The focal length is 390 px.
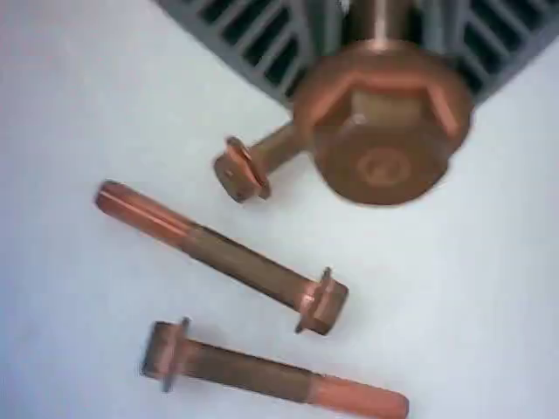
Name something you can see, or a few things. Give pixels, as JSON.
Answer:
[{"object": "copper bolt", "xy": [381, 130]}]

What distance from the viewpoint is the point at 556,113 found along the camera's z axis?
235 mm

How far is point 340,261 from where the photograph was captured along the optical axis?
0.863 ft

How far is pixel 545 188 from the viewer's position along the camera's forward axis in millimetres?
241
